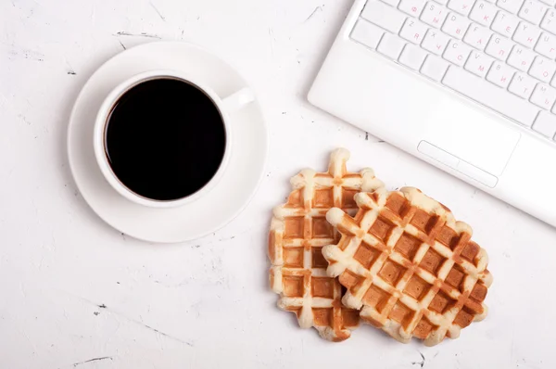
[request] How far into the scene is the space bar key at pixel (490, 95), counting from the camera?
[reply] 615mm.
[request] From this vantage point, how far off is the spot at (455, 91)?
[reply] 617mm.
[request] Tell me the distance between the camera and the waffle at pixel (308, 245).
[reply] 631mm.
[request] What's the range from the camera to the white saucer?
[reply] 615mm.
